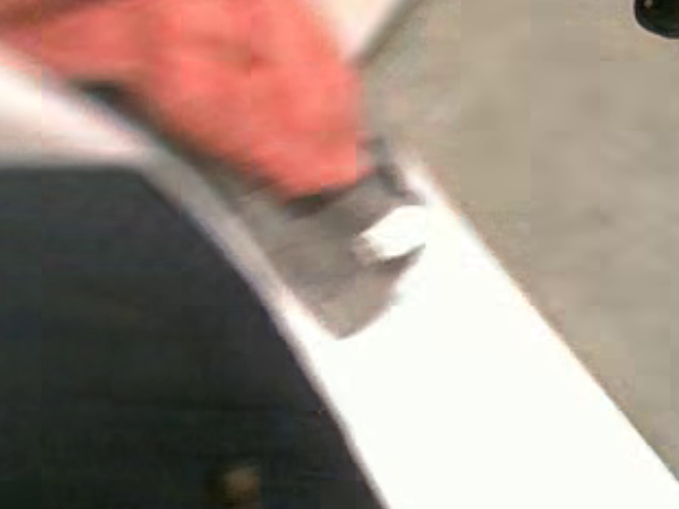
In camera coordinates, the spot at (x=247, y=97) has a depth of 52.0 cm.
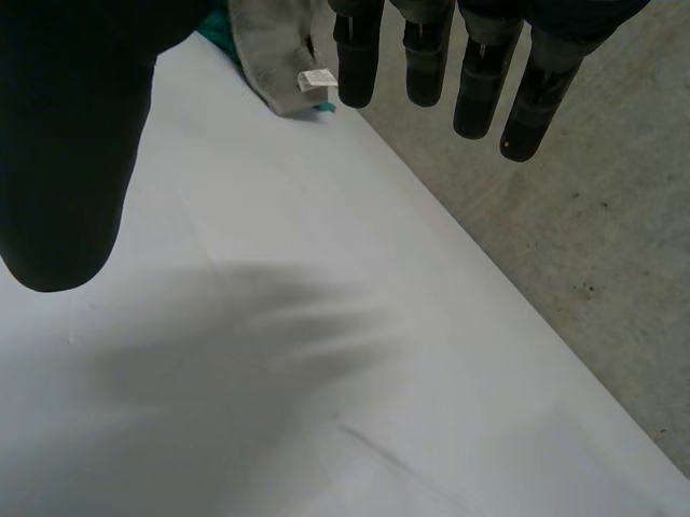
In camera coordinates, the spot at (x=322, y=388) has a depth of 20.8 cm.
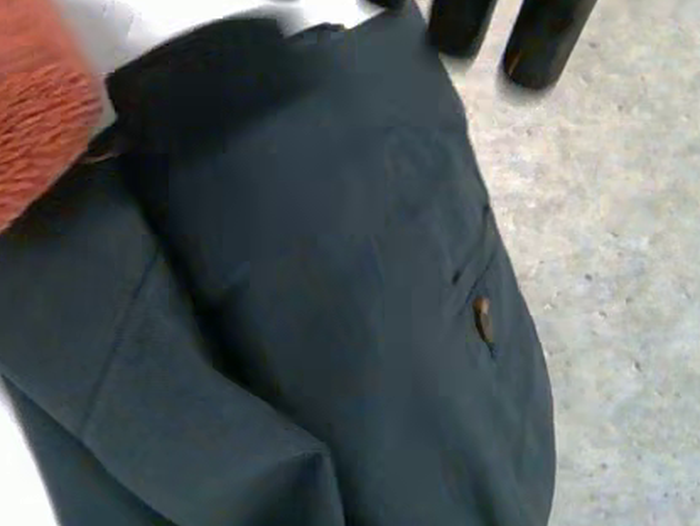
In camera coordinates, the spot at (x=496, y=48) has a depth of 53.1 cm.
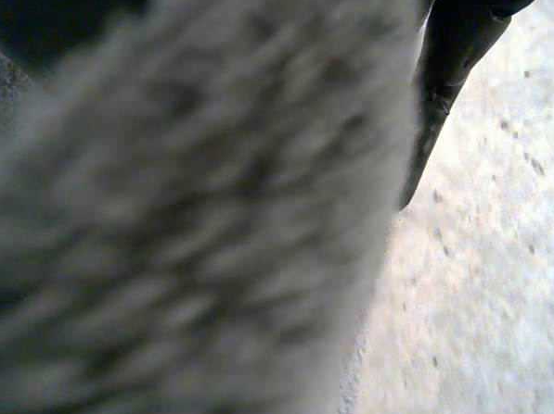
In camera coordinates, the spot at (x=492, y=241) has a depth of 49.8 cm.
